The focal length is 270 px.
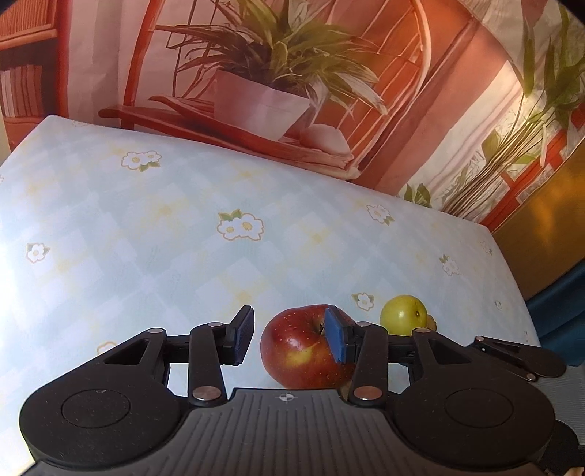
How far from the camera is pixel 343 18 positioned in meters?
0.25

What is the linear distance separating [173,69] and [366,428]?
42.2cm

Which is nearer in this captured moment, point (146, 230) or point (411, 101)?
point (146, 230)

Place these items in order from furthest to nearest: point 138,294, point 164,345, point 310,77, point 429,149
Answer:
point 429,149
point 310,77
point 138,294
point 164,345

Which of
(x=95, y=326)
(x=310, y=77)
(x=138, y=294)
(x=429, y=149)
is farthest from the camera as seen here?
(x=429, y=149)

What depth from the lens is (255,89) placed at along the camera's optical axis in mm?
337

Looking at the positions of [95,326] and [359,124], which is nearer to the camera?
[95,326]

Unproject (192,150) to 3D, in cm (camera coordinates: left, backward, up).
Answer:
(11.1, -29.8, 11.6)

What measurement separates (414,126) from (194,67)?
0.36 m

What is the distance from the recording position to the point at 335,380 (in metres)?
0.14

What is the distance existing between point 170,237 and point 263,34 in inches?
10.87

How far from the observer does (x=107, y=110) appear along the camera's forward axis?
0.33m

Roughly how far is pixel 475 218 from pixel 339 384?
649 millimetres

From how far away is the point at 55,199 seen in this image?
189 mm

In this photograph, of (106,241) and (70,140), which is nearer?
(106,241)

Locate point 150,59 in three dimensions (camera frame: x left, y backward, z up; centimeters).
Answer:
(19.1, -28.0, 26.4)

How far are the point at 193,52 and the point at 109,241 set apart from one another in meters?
0.27

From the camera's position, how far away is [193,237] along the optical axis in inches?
9.03

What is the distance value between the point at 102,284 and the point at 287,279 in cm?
15.7

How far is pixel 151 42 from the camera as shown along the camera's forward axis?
0.849 feet

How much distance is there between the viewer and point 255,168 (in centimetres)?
31.6

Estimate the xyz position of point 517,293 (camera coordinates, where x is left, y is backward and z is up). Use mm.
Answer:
(-493, -422, -98)

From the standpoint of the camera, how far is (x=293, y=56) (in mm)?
298
